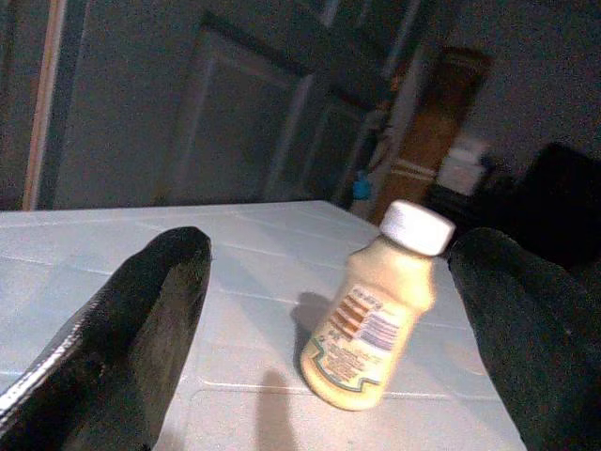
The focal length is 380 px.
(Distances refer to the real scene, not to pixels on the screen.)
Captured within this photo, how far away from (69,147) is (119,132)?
50 millimetres

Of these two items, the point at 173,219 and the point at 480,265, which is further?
the point at 173,219

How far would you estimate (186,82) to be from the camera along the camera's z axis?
1.385 feet

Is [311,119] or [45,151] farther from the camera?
[311,119]

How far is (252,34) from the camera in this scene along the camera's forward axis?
47.7 cm

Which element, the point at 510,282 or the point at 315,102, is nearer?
the point at 510,282

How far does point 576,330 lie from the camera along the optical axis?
6.1 centimetres

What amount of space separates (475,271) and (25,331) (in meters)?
0.228

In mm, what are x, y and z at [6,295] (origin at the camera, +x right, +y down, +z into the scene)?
(-175, 44, 225)

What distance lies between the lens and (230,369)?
229mm

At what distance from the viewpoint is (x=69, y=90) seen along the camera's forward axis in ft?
1.064

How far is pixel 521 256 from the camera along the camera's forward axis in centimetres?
8.0

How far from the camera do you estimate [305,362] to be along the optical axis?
9.32 inches

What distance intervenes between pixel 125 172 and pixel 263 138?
23.7cm

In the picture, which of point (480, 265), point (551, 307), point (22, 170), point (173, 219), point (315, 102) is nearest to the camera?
point (551, 307)

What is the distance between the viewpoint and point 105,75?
0.345 m

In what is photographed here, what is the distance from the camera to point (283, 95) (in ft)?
1.918

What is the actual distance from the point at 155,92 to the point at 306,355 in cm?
30.8

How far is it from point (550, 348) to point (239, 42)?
19.07 inches

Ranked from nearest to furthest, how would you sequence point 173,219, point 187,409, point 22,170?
point 187,409 → point 22,170 → point 173,219

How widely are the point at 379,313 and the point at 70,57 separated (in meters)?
0.320

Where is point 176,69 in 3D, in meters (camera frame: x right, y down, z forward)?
(-0.132, -0.161, 0.403)

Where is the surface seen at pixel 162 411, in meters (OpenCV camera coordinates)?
(-0.027, 0.037, 0.073)
